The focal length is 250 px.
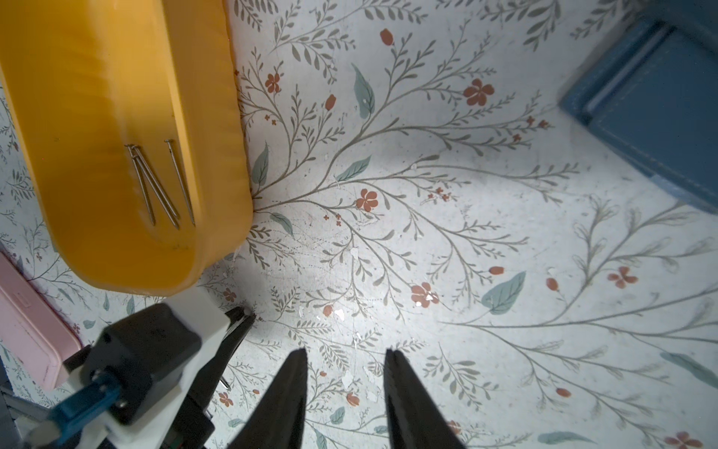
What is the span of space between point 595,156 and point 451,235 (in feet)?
0.273

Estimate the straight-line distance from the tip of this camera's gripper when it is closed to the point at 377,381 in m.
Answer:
0.139

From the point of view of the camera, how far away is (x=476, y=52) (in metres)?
0.143

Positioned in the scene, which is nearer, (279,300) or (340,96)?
(340,96)

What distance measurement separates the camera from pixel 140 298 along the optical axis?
289 millimetres

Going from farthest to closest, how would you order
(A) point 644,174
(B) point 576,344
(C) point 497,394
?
(C) point 497,394 > (B) point 576,344 > (A) point 644,174

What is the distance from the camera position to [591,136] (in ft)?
0.442

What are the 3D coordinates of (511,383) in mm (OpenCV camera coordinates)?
(113, 106, 175)

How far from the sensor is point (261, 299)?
0.231 metres

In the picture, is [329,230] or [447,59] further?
[329,230]

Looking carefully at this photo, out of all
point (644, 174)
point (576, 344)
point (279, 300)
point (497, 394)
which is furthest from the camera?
point (279, 300)

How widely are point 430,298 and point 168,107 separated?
25.9 centimetres

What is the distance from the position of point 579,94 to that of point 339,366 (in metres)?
0.237

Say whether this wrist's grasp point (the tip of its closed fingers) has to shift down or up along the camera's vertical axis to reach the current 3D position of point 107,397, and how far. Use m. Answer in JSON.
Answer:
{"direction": "down", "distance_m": 0.030}

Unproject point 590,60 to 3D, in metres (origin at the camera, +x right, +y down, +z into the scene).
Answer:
(0.124, -0.076, 0.128)

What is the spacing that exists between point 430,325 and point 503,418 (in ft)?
0.265

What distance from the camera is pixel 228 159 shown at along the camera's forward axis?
0.176 metres

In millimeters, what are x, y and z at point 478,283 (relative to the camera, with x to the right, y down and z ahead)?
(87, 40, 168)

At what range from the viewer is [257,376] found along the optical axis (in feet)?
0.832

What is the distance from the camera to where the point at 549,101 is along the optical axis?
13.7 centimetres

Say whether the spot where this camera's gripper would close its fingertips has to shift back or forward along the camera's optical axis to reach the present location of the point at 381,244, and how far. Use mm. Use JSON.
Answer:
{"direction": "forward", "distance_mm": 89}

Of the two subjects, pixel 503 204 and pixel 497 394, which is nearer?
pixel 503 204

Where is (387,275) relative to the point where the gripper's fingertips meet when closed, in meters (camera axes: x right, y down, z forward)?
(0.028, -0.012, 0.092)

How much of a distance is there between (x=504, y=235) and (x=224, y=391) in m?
0.310

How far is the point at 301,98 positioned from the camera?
0.592 feet

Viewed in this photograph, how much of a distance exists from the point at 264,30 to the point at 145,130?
14.5 centimetres

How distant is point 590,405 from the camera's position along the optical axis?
16.2 centimetres
